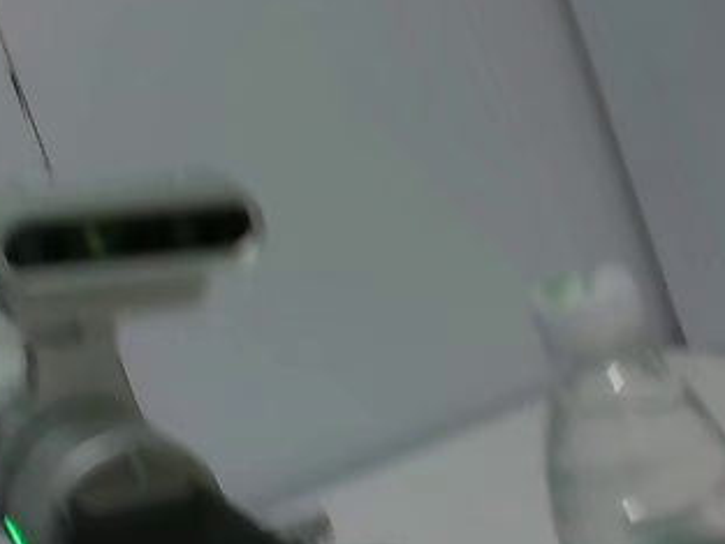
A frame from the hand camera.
[INFO] real distance point (49, 339) to point (719, 397): 50.4 centimetres
[INFO] distance from camera to point (49, 339): 46.3 centimetres
[INFO] distance from point (320, 221) to point (302, 56): 10.7 centimetres
[INFO] point (719, 397) camera range: 85.5 centimetres
[INFO] viewer distance to point (661, 112): 89.9 centimetres
[INFO] spatial distance point (661, 112) to point (445, 366): 21.6 centimetres
[INFO] depth to point (445, 366): 94.9 centimetres
[INFO] point (320, 221) z-depth: 91.0 centimetres
